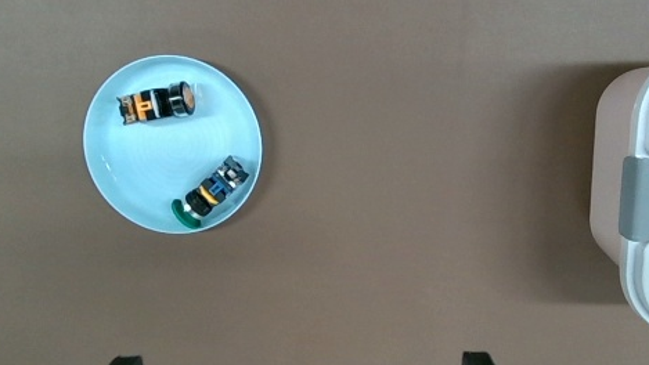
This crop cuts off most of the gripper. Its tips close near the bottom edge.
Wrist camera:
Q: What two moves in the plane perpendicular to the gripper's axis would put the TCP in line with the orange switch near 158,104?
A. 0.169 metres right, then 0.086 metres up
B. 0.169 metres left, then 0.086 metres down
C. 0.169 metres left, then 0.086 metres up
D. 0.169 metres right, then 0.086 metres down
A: C
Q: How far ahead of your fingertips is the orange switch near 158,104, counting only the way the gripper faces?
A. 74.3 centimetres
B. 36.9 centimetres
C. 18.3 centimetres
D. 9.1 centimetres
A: B
